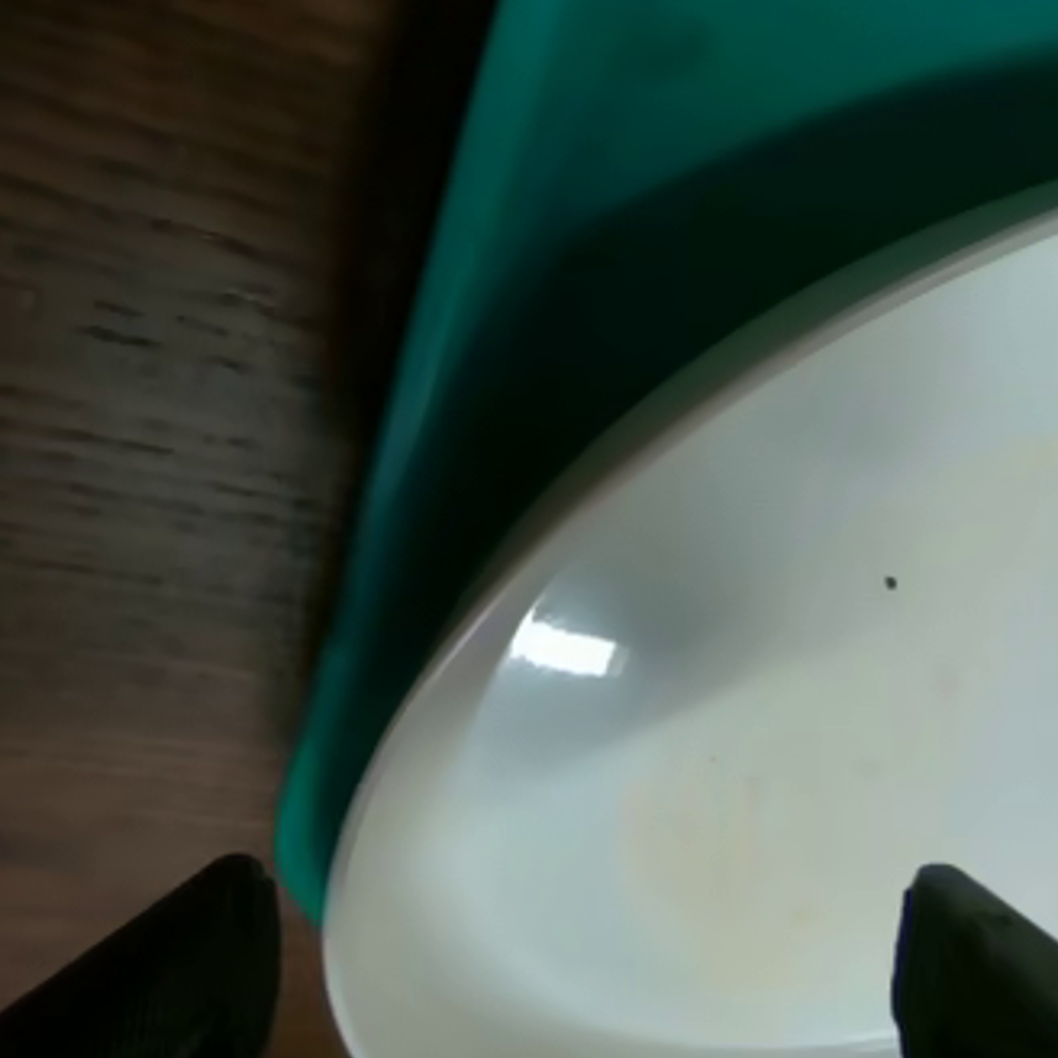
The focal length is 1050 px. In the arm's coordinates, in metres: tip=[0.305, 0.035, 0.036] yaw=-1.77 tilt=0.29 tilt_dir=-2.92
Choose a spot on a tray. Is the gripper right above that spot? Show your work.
Tray: pixel (517, 249)
Going straight down, the gripper lands at: (541, 584)
Offset right in the picture ≈ -0.002 m
Offset up in the picture ≈ 0.045 m
Picture right, in the arm's axes = (cos(yaw), sin(yaw)) = (cos(-1.77), sin(-1.77)) = (-0.198, -0.980)
Picture up, in the arm's axes = (-sin(yaw), cos(yaw)) = (0.980, -0.198)
Move = offset right × picture right + offset up × picture up = -0.002 × (-0.198, -0.980) + 0.045 × (0.980, -0.198) = (0.044, -0.007) m
New position = tip + move = (0.305, 0.035) + (0.044, -0.007) = (0.349, 0.028) m
Length of the move = √(0.044² + (-0.007)²) = 0.045 m
Lined up (within 0.02 m)? 0.045 ≥ 0.02, so no
